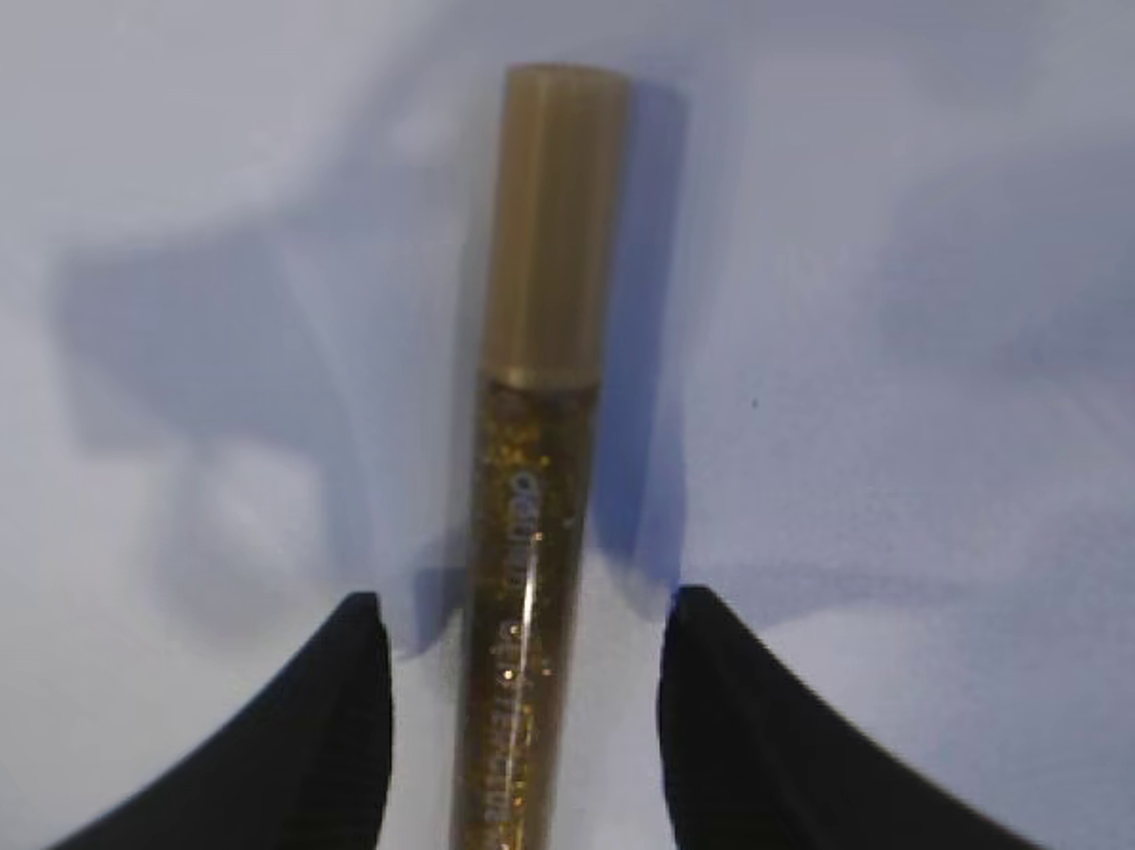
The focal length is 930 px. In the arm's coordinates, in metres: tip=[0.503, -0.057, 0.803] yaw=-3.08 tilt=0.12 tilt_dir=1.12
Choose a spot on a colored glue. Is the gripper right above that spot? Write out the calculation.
Colored glue: at (537, 478)
Spot straight below the gripper: (521, 615)
Offset right in the picture ≈ 0.002 m
Offset up in the picture ≈ 0.023 m
Picture right, in the arm's axes = (cos(yaw), sin(yaw)) = (cos(-3.08), sin(-3.08)) = (-0.998, -0.062)
Picture up, in the arm's axes = (-sin(yaw), cos(yaw)) = (0.062, -0.998)
Move = offset right × picture right + offset up × picture up = 0.002 × (-0.998, -0.062) + 0.023 × (0.062, -0.998) = (-0.001, -0.023) m
New position = tip + move = (0.503, -0.057) + (-0.001, -0.023) = (0.502, -0.080) m
Length of the move = √((-0.001)² + (-0.023)²) = 0.023 m
Lined up (within 0.02 m)? 0.023 ≥ 0.02, so no
